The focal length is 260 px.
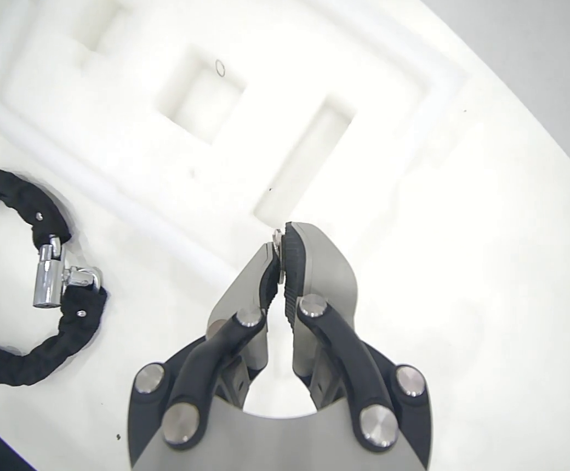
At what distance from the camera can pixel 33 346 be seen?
0.799 feet

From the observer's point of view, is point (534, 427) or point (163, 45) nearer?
point (163, 45)

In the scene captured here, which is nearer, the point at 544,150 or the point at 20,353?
the point at 544,150

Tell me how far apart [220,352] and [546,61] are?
1.253 m

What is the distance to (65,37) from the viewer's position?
186 millimetres

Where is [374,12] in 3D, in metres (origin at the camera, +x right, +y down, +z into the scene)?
(0.063, -0.158, 0.181)

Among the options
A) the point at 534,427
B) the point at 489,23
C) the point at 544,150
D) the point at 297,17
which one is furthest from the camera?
the point at 489,23

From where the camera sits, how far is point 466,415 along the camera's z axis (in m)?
0.225

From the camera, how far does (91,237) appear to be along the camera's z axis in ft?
0.756

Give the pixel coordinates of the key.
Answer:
(277, 236)

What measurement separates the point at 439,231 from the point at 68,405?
39.2cm

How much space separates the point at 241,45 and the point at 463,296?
0.262m

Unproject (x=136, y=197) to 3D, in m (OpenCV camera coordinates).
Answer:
(-0.112, -0.028, 0.195)

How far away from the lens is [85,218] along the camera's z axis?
0.229m

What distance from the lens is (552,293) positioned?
21.1cm

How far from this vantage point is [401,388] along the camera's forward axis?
0.226 feet

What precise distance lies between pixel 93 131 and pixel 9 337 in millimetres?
231

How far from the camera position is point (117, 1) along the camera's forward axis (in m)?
0.183
